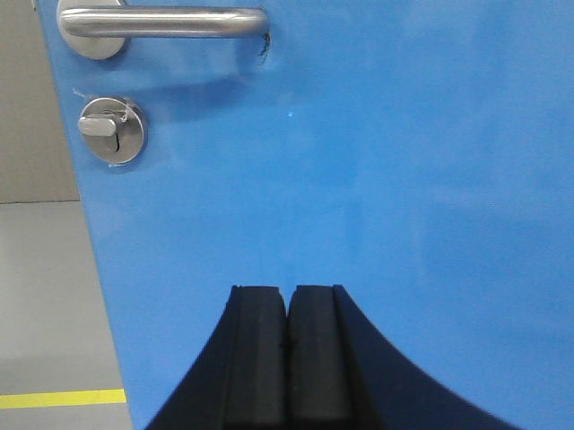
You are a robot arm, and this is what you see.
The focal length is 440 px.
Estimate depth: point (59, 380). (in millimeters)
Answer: 1446
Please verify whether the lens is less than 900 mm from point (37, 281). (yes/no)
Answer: No
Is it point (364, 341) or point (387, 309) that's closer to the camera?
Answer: point (364, 341)
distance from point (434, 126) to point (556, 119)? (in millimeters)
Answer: 93
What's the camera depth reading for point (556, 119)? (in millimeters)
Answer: 354
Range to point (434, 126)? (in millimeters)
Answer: 360
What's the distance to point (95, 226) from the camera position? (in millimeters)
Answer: 405
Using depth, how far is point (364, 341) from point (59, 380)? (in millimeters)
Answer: 1643
